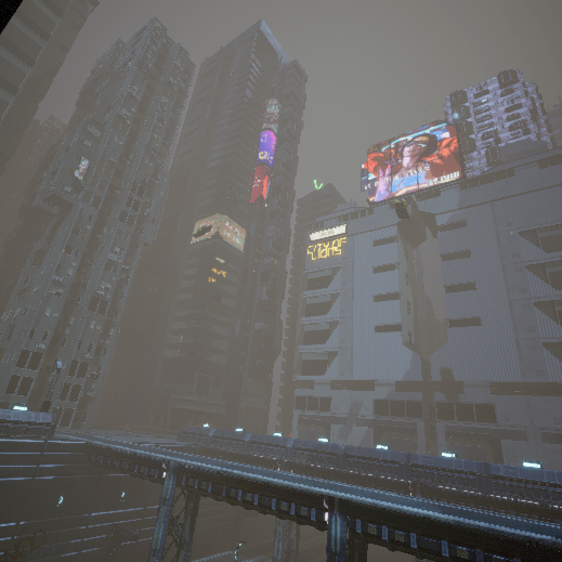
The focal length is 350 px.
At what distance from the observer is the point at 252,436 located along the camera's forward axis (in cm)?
4077

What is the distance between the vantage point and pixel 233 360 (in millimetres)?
70775

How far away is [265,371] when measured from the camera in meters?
74.8

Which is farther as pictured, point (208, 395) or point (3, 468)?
point (208, 395)

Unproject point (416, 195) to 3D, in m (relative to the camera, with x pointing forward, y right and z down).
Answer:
(69.08, 27.28, -17.30)

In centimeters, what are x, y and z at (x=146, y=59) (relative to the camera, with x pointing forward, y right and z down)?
(6426, -2538, -4217)

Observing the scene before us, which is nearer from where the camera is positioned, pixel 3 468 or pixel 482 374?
pixel 3 468

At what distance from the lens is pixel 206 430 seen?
4522 centimetres

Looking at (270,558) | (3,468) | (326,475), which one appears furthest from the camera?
(270,558)

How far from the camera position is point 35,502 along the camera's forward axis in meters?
30.1

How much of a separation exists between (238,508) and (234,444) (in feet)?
41.4

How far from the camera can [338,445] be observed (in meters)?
34.9

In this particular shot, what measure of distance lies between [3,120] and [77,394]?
131 feet

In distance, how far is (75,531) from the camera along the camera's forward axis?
32.1m

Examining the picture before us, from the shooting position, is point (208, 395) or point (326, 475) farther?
point (208, 395)

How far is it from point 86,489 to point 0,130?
48.4 m

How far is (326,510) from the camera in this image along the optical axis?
64.4ft

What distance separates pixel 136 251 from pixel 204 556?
144ft

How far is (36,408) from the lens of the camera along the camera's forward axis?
4403 cm

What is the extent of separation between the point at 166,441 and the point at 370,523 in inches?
1314

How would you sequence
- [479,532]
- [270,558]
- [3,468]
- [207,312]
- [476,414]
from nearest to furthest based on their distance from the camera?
[479,532] → [3,468] → [270,558] → [476,414] → [207,312]

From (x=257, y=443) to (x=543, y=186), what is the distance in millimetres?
58900

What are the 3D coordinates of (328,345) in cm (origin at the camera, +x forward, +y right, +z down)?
(6829, 940, 1258)
